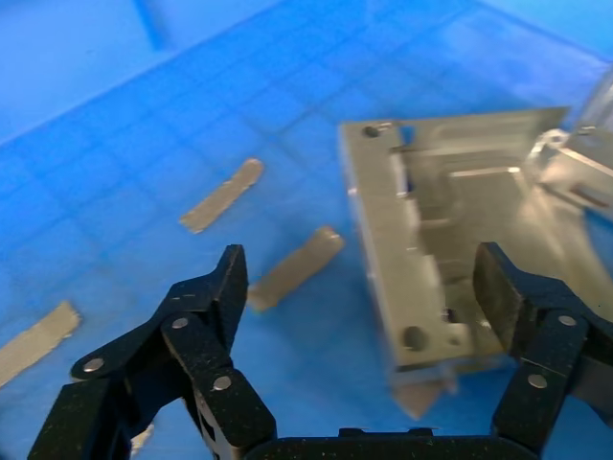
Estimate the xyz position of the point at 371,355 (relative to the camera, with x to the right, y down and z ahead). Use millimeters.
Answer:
(29, 56, 183)

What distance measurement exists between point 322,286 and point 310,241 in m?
0.026

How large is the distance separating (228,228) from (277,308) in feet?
0.173

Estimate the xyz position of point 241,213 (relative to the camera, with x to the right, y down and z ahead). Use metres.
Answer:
(-0.035, -0.009, 0.228)

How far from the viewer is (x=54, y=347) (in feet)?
0.633

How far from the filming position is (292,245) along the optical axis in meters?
0.216

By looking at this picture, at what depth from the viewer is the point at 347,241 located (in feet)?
0.707

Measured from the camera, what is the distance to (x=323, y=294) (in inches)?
7.92

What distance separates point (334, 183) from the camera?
0.775 feet

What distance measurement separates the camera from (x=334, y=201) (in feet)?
0.752

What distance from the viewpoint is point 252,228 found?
0.223m

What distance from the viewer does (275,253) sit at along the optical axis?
21.4 centimetres

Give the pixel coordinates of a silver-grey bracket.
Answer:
(413, 240)

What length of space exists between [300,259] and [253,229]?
3.1 cm
